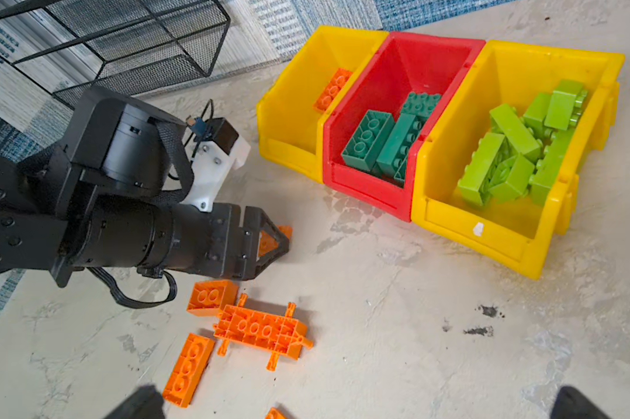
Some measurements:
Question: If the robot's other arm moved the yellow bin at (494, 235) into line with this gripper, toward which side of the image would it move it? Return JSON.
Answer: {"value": "left"}

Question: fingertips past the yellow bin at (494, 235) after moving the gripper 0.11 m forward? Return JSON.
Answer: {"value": false}

